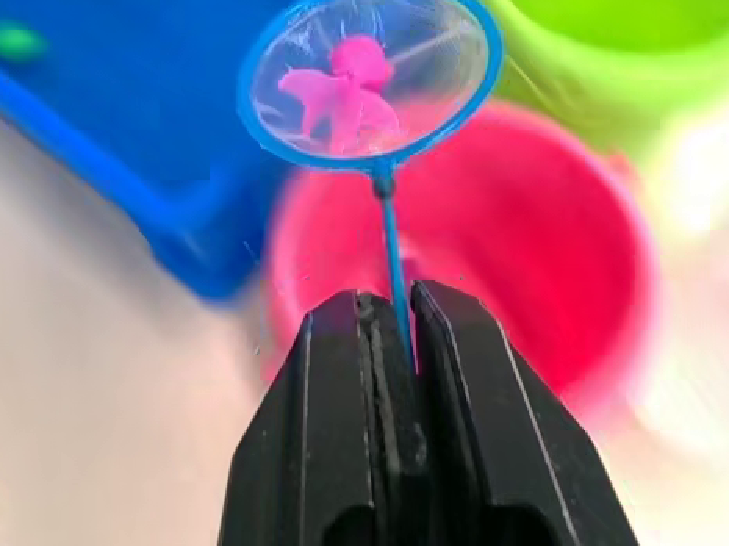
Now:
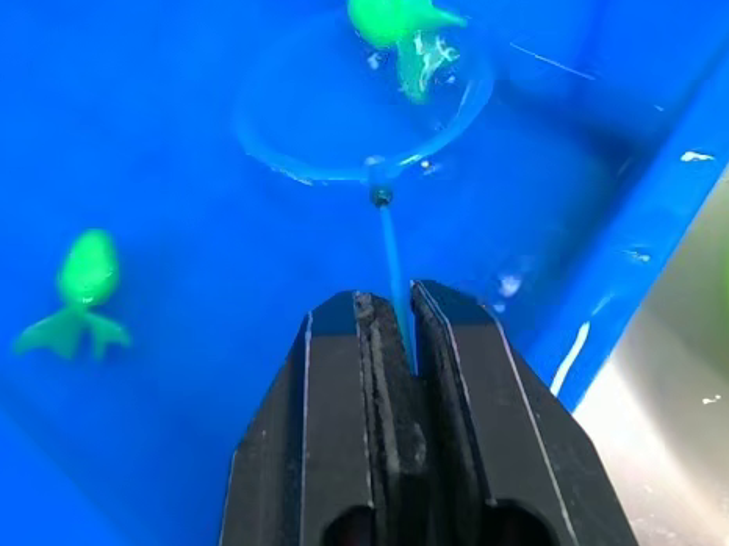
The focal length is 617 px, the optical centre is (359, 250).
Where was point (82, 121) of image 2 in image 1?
[108, 11]
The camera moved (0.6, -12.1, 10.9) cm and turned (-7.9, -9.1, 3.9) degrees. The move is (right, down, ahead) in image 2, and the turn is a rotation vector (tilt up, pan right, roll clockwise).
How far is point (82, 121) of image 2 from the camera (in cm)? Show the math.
Match in image 1: (108, 11)
Lens distortion: small
With the camera's turn undone = (108, 11) rotated by (7.9, 9.1, -3.9) degrees = (186, -62)
Shift in y = -62 - 121 = -183 px
Pixels from centre = -62 - 250 = -312 px
Depth = (focal length * move down - pixels from centre * move ahead) / shift = (617 * (-12.1) - (-312) * 10.9) / (-183) = (-7465.7 - (-3400.8)) / (-183) = -4064.9 / (-183) = 22.2 cm
